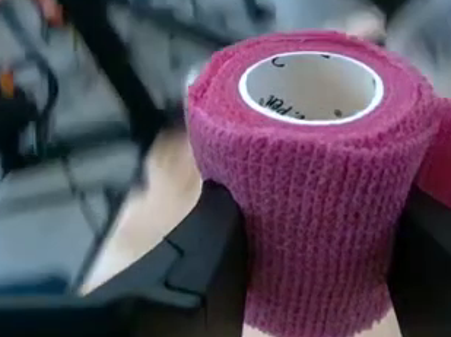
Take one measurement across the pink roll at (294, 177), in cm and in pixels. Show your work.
True size ≈ 6.8 cm
Edge pixels: (255, 325), (334, 32)
Apparent size = √((334 − 255)² + (325 − 32)²) = 303 px
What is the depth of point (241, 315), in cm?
8.6
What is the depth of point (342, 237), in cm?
8.5
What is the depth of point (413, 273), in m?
0.084
